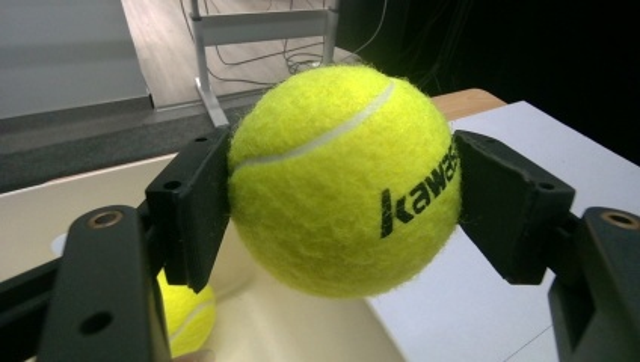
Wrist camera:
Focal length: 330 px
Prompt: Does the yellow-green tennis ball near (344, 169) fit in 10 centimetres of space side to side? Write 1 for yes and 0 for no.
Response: 1

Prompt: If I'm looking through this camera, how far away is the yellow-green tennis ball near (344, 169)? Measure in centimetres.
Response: About 6.3 centimetres.

